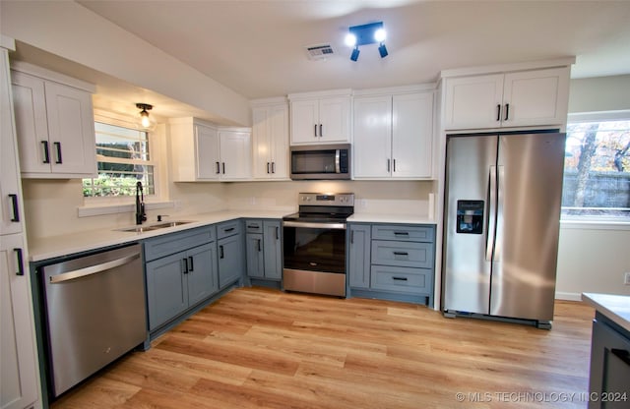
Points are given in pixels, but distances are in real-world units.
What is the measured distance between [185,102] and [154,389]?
2.27 metres

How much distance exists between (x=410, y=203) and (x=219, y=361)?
2.65 metres

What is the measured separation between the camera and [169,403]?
5.33 ft

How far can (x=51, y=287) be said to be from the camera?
1.52 meters

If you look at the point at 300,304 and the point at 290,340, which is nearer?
the point at 290,340

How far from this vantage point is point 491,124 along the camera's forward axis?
2.51 meters

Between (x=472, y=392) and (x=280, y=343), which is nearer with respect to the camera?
(x=472, y=392)

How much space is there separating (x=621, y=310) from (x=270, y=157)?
3.23 m

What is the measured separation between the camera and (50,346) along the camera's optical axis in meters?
1.53

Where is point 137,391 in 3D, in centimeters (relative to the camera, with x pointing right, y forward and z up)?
(-115, 172, -121)

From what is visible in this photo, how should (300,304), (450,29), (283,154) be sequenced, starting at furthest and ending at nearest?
1. (283,154)
2. (300,304)
3. (450,29)

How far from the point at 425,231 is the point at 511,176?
90 cm

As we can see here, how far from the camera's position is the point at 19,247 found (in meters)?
1.39

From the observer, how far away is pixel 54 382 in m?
1.55

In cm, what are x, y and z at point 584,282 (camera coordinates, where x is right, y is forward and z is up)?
(294, 290, -86)

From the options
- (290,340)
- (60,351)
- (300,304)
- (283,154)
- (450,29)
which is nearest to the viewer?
(60,351)

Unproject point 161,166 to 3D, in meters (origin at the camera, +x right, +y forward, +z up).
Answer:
(-1.77, 3.07, 0.44)

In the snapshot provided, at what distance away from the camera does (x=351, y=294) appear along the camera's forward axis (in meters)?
3.12

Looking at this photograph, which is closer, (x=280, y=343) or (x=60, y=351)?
(x=60, y=351)

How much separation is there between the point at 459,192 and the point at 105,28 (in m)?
3.04

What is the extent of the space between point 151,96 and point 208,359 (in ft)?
7.14

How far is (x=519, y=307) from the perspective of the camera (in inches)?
96.3

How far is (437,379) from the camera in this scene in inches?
71.3
